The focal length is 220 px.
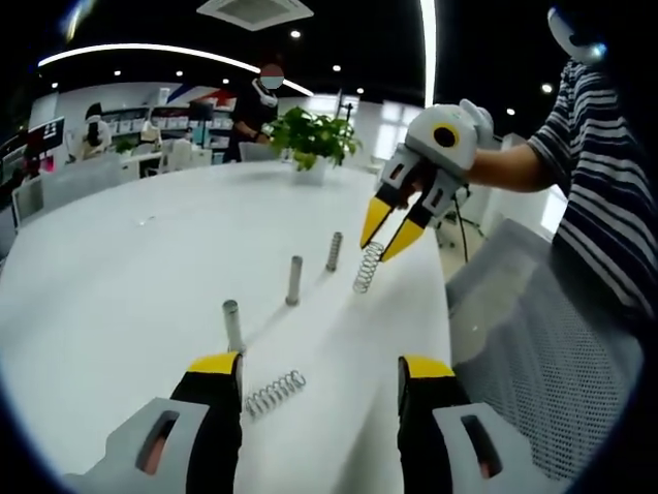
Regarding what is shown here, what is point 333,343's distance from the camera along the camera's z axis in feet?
0.652

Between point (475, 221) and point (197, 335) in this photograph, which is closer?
point (197, 335)

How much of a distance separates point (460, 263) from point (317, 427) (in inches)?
113.55

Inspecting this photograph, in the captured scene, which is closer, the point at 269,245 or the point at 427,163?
the point at 427,163

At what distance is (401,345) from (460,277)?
0.201 meters

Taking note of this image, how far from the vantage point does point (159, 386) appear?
0.353 ft

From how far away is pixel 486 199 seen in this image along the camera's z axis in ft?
12.071

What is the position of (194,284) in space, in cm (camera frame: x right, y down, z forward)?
(-16.5, 4.5, 23.0)

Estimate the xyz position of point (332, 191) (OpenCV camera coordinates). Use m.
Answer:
(0.012, -0.216, 0.837)

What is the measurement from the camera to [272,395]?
0.132 meters

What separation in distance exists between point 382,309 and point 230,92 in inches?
218.43

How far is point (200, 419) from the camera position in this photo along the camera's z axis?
4.8 cm

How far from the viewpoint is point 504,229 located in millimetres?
270

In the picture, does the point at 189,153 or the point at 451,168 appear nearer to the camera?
the point at 451,168

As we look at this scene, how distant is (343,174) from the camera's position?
1.469 meters

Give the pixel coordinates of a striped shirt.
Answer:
(596, 194)

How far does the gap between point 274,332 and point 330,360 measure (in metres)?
0.061

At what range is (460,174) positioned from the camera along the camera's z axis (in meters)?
0.195
